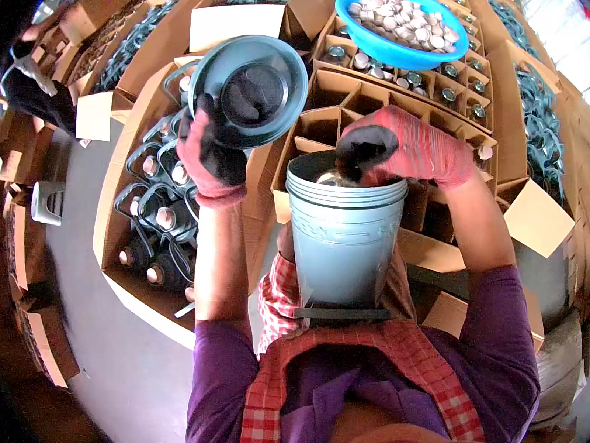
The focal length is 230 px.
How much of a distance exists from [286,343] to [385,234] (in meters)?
0.180

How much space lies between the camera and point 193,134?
0.198 m

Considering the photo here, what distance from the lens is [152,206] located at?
0.568 metres

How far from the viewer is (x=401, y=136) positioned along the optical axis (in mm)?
182

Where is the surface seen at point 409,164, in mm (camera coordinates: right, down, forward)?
(101, -52, 182)

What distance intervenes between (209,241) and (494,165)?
727 mm

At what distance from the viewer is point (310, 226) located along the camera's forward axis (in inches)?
8.53

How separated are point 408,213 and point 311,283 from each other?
1.175 feet

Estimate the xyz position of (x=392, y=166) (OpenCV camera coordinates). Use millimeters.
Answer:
(86, -49, 187)

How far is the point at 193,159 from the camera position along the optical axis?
0.212m

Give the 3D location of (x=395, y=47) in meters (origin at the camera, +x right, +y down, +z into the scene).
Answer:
(0.238, -0.434, 0.405)

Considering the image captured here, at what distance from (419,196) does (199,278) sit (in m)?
0.473

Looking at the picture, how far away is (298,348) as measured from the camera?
8.91 inches

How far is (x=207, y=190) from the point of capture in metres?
0.235

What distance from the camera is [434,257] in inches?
22.29

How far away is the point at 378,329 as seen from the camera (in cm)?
26.9
